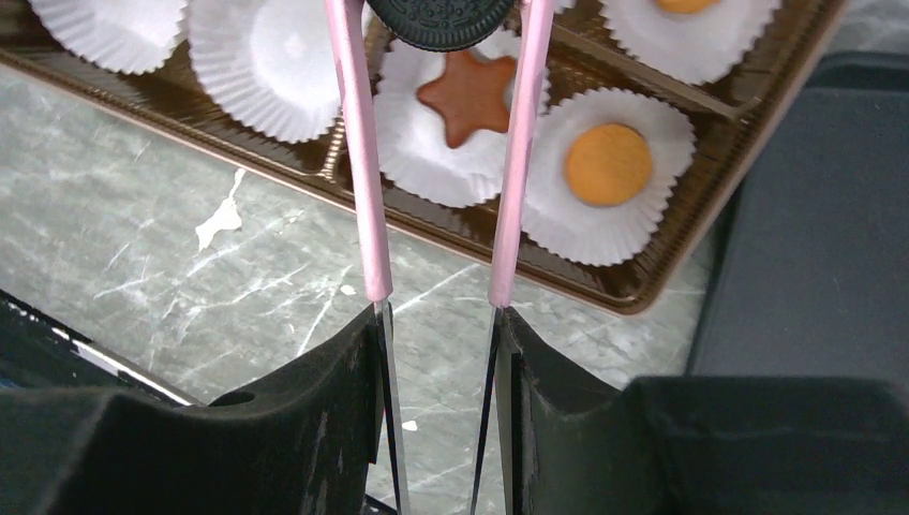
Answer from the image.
| the scalloped orange cookie at 607,171 grasp width | 0.044 meters. |
| more distant: the black round cookie at 443,26 or the scalloped orange cookie at 607,171 | The scalloped orange cookie. |
